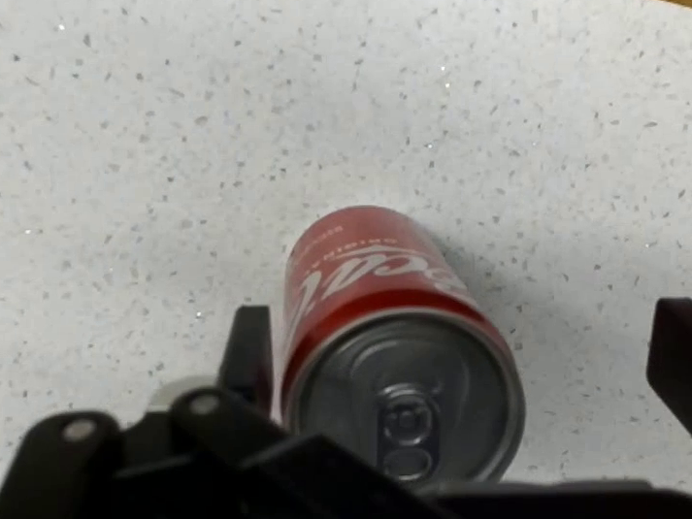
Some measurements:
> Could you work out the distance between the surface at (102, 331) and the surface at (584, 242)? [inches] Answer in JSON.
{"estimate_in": 7.2}
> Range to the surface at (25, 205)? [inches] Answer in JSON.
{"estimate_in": 9.8}
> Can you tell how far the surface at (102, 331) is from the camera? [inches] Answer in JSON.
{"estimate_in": 10.4}
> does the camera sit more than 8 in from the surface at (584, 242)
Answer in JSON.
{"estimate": true}
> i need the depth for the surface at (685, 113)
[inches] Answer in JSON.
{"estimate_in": 10.1}
